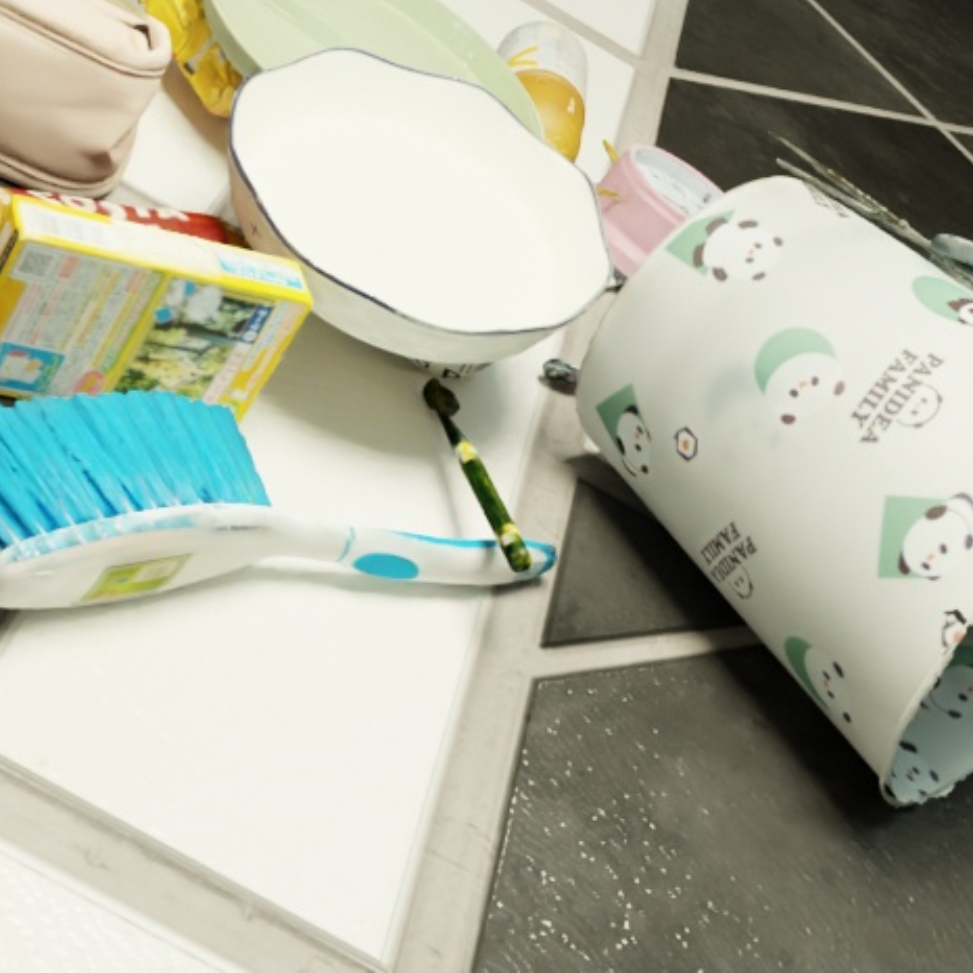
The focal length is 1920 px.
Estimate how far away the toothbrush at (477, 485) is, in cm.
92.2
